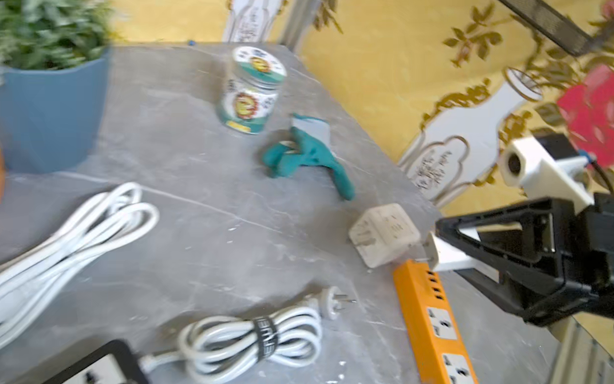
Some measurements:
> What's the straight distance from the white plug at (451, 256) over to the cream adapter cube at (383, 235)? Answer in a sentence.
It comes to 15.9 cm.
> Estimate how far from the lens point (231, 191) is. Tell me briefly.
Around 41.2 cm.
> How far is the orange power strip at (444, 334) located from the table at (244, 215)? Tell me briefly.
Approximately 26.3 cm.
